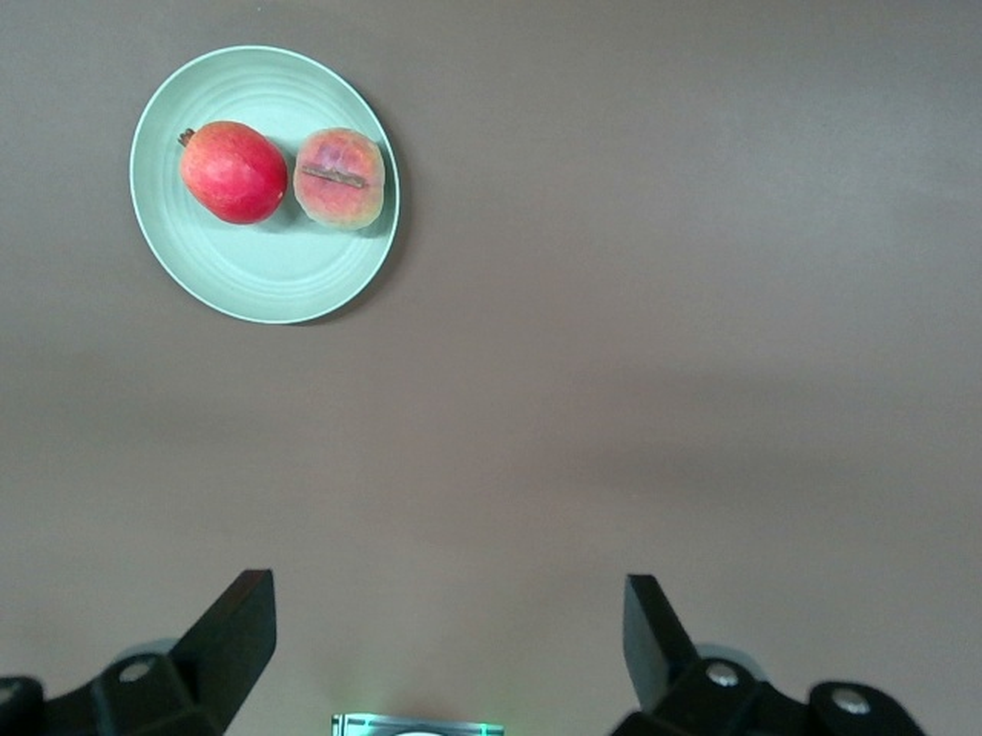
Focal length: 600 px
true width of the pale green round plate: 22.7 cm.
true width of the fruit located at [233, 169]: 8.0 cm.
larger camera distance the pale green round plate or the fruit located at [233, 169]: The pale green round plate.
